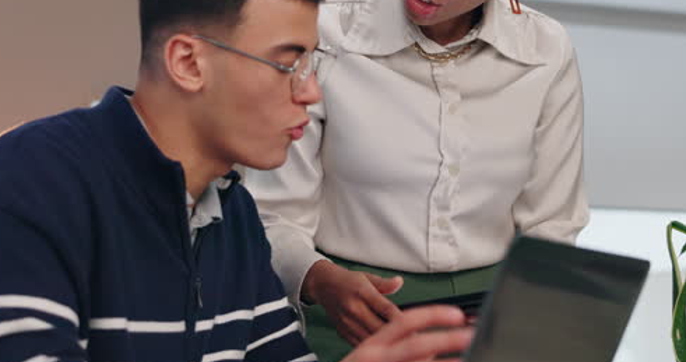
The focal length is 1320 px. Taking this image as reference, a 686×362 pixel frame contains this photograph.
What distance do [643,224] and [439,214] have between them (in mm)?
3438

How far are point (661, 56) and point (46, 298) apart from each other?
170 inches

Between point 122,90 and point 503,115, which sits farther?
point 503,115

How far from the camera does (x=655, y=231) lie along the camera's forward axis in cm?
507

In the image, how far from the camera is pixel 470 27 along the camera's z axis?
1.88 m

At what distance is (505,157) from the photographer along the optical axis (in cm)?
182

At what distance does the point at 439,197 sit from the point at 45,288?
785 millimetres

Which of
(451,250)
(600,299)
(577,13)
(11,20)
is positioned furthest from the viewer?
(577,13)

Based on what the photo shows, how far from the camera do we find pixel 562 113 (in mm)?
1893

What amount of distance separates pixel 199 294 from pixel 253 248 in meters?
0.20

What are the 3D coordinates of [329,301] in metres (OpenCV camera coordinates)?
(-0.02, 0.14, 1.54)

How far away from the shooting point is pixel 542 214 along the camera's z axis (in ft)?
6.13

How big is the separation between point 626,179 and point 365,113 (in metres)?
3.39

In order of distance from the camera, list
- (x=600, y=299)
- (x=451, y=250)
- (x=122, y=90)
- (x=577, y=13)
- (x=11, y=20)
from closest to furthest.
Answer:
(x=600, y=299)
(x=122, y=90)
(x=451, y=250)
(x=11, y=20)
(x=577, y=13)

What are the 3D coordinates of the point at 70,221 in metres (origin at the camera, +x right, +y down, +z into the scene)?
(-0.24, 0.04, 1.17)

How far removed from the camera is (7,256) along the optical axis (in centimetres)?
108

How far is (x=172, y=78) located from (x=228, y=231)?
22 cm

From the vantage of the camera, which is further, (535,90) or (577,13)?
(577,13)

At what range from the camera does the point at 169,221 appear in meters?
1.29

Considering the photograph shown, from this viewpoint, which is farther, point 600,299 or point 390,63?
point 390,63

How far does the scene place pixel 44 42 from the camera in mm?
4055

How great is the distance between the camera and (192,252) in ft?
4.37

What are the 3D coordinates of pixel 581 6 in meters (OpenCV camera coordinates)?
(0.91, -0.66, 5.01)
